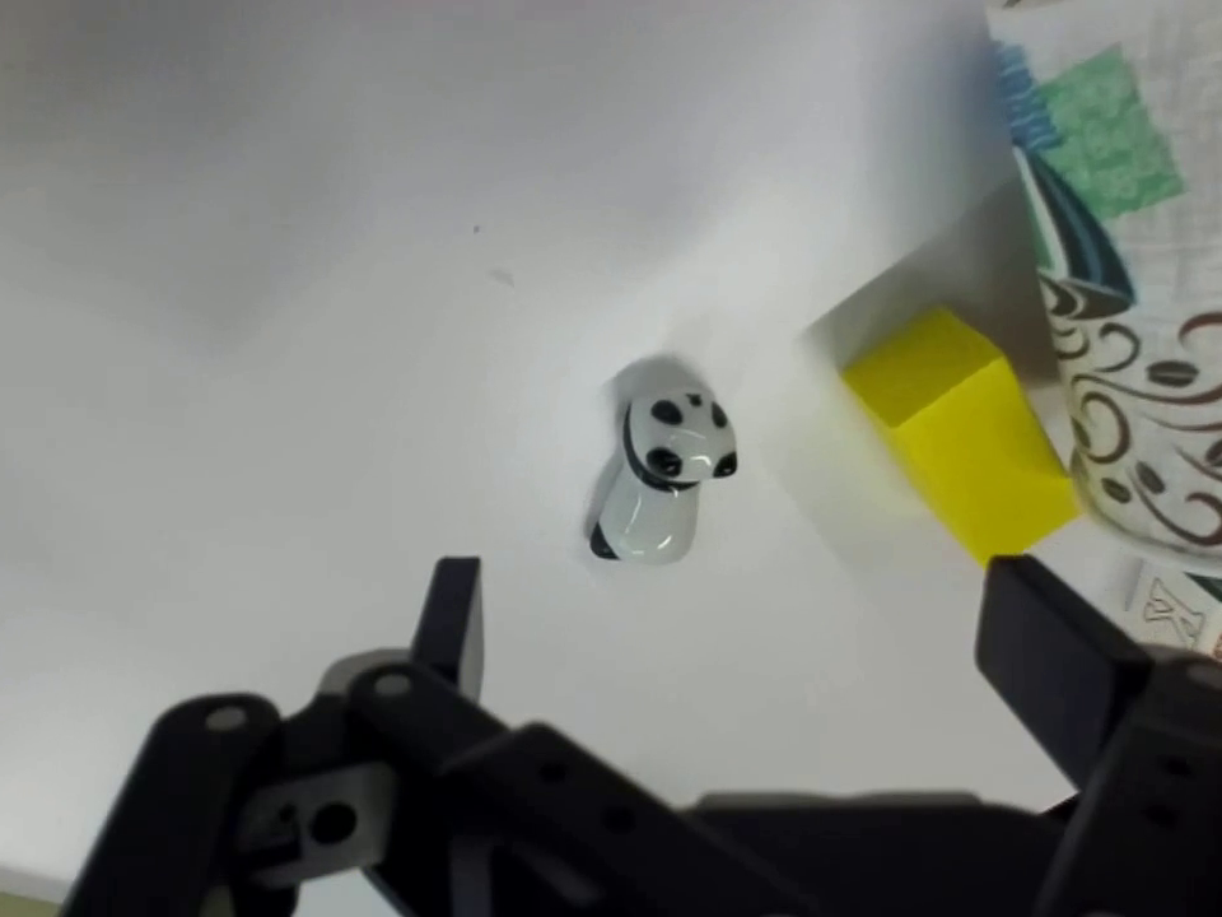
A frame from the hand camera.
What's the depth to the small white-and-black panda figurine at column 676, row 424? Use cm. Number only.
21.9
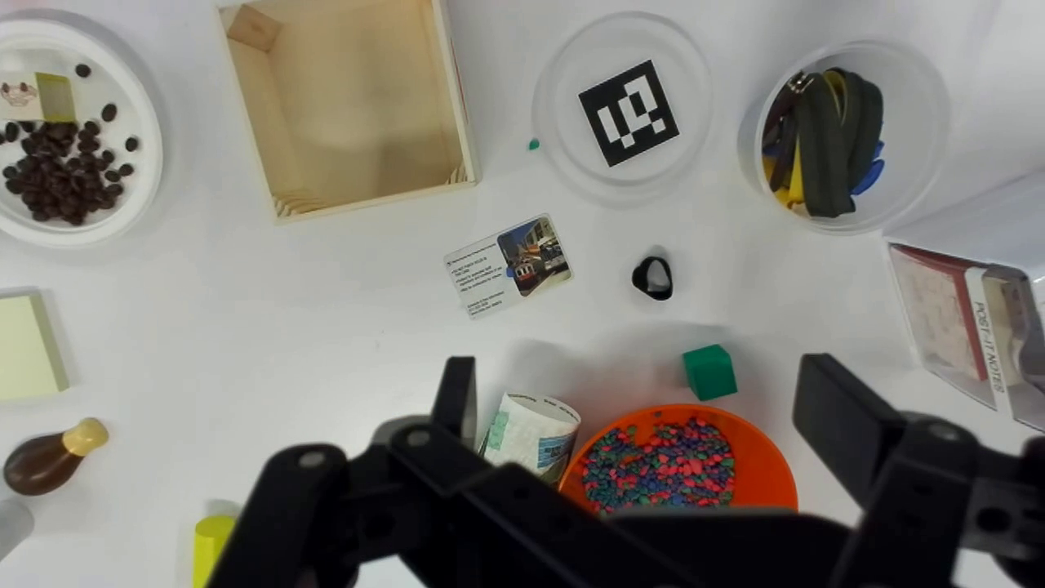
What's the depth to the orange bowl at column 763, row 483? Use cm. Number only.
46.4
